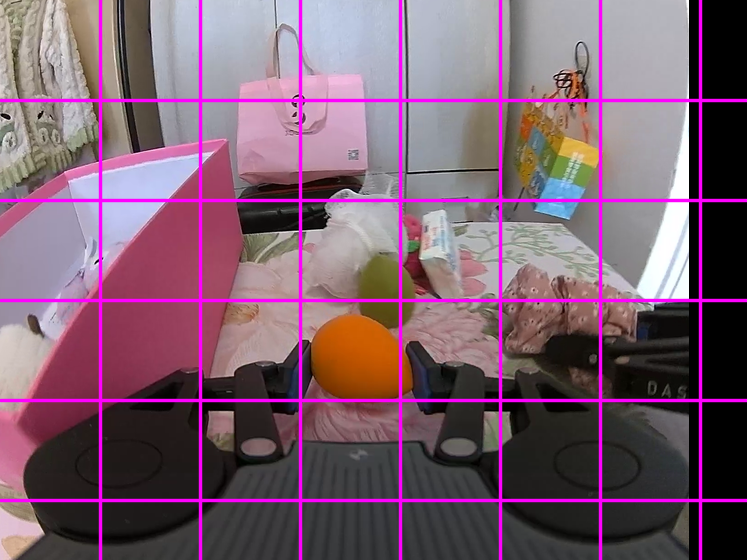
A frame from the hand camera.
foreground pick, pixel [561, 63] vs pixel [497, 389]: Pixel [497, 389].
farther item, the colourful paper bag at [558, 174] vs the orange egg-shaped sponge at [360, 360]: The colourful paper bag.
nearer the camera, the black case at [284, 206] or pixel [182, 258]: Pixel [182, 258].
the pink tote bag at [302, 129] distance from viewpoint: 763 millimetres.
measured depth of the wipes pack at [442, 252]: 239 millimetres.
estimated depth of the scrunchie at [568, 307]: 175 millimetres.
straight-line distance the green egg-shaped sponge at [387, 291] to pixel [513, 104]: 1013 millimetres.
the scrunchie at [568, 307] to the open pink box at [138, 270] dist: 228 millimetres.
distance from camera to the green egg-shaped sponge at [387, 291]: 225 millimetres.
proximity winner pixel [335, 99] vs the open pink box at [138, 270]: The open pink box at [138, 270].
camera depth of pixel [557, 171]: 598 millimetres.
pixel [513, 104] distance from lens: 893 millimetres.
